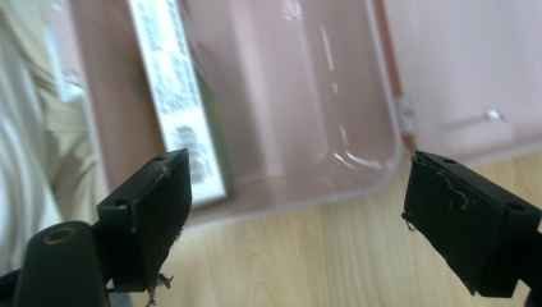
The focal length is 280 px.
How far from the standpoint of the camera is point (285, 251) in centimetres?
27.6

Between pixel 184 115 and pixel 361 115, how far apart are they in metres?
0.176

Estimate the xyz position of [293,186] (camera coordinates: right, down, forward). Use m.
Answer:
(0.021, 0.031, 0.262)

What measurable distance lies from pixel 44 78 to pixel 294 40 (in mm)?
271

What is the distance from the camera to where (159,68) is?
0.175 m

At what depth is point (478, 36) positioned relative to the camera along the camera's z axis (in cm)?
28.0

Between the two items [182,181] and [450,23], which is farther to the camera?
[450,23]

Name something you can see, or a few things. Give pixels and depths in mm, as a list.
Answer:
- packet (175, 96): 175 mm

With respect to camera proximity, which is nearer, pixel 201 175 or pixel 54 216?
pixel 201 175

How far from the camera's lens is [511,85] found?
28.1 centimetres

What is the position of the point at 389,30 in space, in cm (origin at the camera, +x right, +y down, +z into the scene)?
(11.9, -12.3, 27.6)

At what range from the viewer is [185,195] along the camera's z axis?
0.093 m

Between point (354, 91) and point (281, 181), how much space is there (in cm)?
11.4

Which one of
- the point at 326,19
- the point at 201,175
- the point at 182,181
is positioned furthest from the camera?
the point at 326,19

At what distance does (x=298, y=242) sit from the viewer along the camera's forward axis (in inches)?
10.88

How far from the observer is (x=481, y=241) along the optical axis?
67 millimetres

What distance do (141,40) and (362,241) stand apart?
25.8cm

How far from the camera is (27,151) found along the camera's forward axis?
276 millimetres
